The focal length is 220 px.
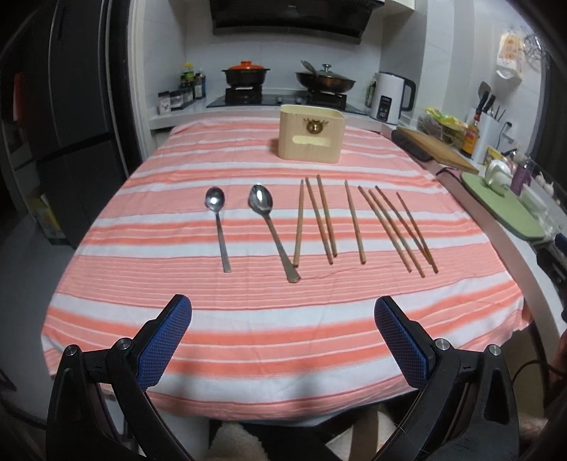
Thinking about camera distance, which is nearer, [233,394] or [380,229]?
[233,394]

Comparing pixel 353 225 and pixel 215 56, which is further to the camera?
pixel 215 56

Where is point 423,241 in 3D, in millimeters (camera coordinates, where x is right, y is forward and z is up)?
(257, 337, -12)

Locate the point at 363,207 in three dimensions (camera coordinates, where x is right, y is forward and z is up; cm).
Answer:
(15.9, 40.1, 5.3)

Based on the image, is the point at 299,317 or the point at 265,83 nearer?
the point at 299,317

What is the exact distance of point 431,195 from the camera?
466 mm

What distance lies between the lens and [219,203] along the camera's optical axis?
368 millimetres

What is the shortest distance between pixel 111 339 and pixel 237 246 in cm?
21.7

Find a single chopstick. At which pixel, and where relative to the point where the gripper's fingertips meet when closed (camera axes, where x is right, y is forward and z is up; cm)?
[355,223], offset (12.5, 22.2, 5.3)

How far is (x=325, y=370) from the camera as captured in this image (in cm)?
18.4

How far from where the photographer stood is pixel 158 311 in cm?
22.0

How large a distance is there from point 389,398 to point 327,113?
0.650 metres

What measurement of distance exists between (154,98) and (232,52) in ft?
2.068

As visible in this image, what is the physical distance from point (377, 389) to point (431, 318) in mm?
118

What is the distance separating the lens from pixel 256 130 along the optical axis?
0.707 meters

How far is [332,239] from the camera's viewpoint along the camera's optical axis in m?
0.326

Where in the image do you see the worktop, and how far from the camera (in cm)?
(284, 355), 19.7 cm

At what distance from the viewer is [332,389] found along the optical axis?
6.68 inches

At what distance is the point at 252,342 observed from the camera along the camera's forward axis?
0.206m
